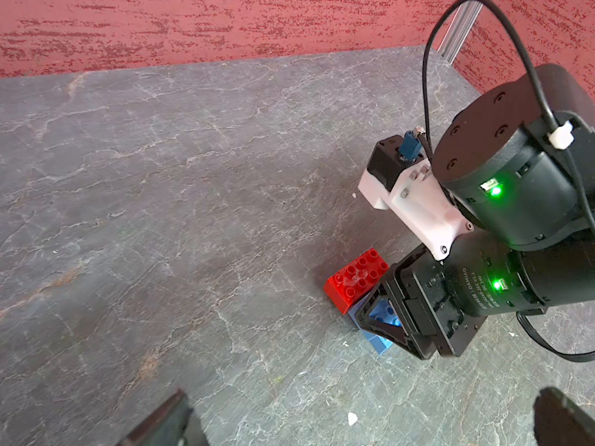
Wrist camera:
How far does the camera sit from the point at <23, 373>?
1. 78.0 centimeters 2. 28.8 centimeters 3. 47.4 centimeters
2
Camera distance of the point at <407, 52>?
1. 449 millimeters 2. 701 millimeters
2
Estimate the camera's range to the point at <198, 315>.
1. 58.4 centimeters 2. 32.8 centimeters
2
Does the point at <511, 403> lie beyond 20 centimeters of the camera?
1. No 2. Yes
2
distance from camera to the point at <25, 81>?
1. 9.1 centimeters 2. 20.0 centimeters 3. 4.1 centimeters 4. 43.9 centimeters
4
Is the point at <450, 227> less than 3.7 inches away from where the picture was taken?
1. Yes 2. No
2
